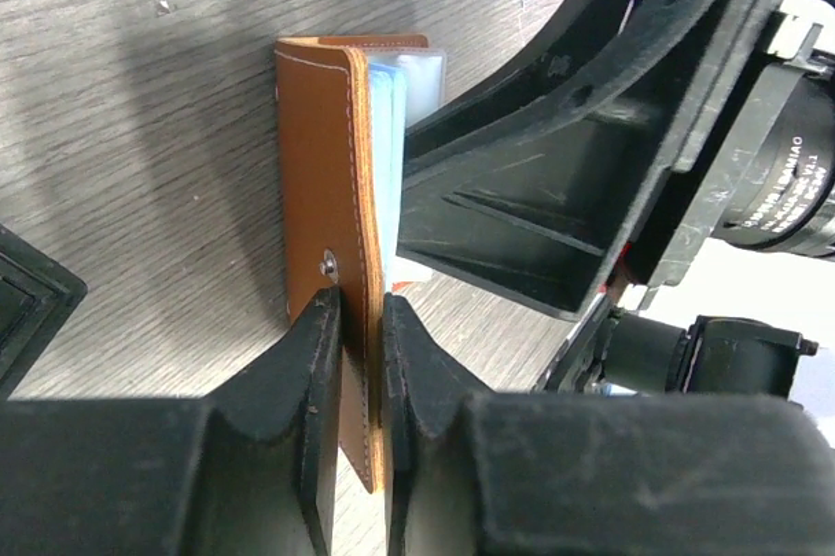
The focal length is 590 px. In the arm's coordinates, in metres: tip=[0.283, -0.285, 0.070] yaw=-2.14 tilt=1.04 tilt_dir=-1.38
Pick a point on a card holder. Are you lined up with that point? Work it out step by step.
Card holder: pixel (326, 76)
Where the gripper would land if lowered vertically: (217, 261)
Gap right in the picture: about -0.008 m (measured in the arm's xy plane; from this camera angle, the point appears right of the landing spot)
Gap up in the picture: about 0.054 m
Picture right, in the arm's axes = (cos(yaw), sin(yaw)) = (cos(-2.14), sin(-2.14)) = (-0.539, -0.842)
Picture up, in the arm's axes = (-sin(yaw), cos(yaw)) = (0.842, -0.539)
Move = gap right * picture right + gap up * picture up = -0.008 * (-0.539, -0.842) + 0.054 * (0.842, -0.539) = (0.050, -0.022) m
Goal = tip + move = (0.283, -0.285) + (0.050, -0.022) = (0.333, -0.307) m
Length of the move = sqrt(0.050^2 + (-0.022)^2) = 0.055 m
Lined up (within 0.02 m)? 0.055 >= 0.02, so no
